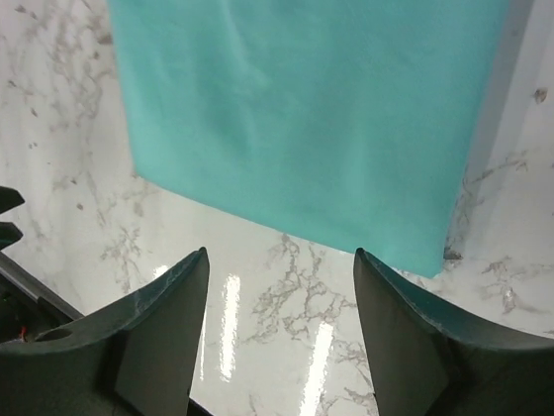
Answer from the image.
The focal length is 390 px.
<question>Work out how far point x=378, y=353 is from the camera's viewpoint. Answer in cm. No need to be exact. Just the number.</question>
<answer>11</answer>
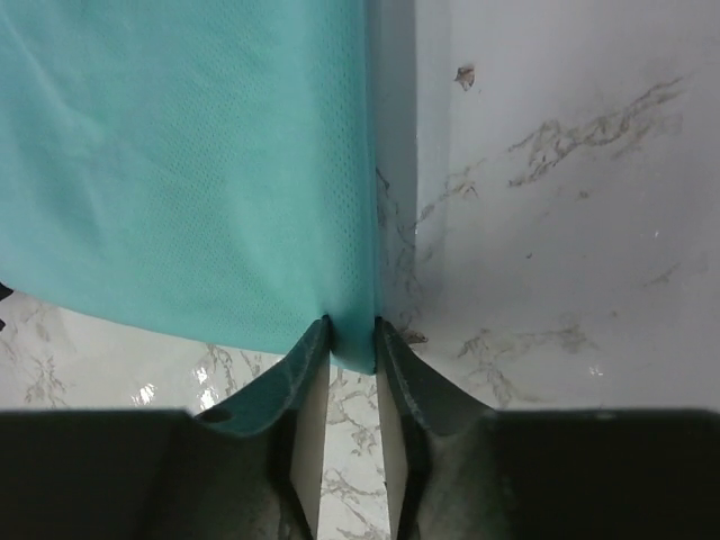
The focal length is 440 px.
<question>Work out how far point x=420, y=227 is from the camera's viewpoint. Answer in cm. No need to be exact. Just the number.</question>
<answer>13</answer>
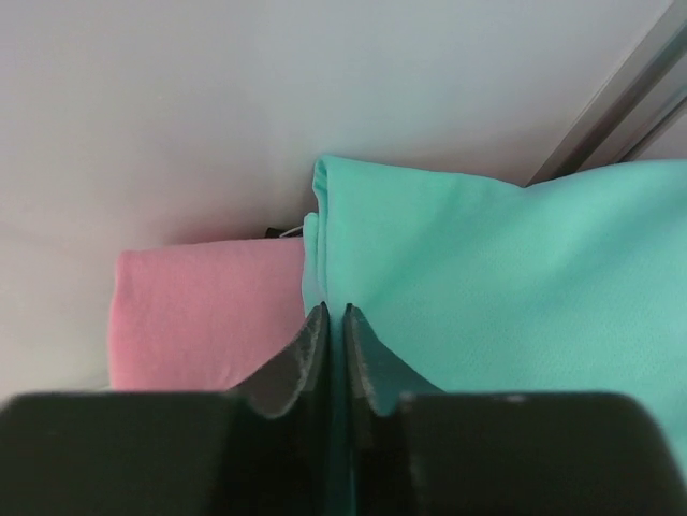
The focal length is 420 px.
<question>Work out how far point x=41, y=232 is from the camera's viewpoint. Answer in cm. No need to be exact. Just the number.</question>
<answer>14</answer>
